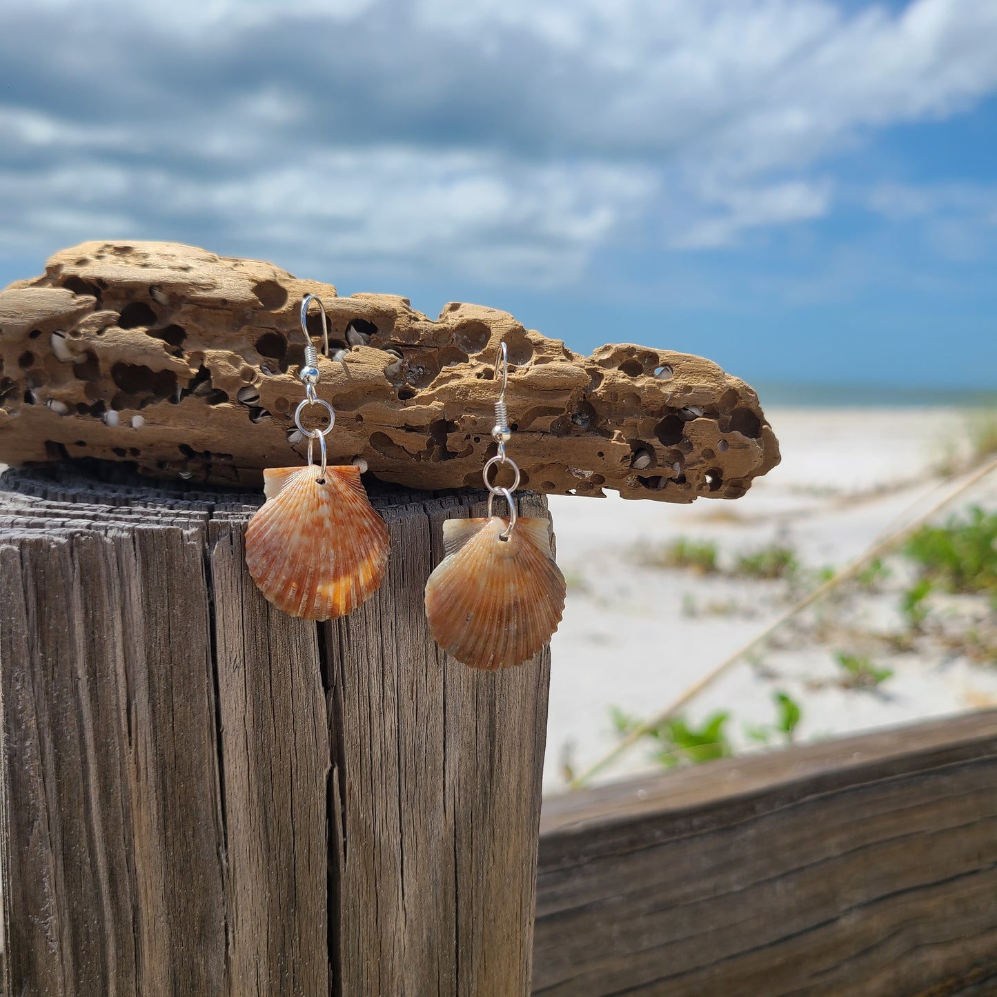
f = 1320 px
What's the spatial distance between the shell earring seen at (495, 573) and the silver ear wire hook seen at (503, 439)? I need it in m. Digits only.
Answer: 0.023
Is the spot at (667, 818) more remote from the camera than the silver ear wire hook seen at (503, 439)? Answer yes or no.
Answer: Yes.
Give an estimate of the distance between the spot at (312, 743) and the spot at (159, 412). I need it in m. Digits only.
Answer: 0.065
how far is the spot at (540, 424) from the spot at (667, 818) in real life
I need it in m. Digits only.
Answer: 0.103
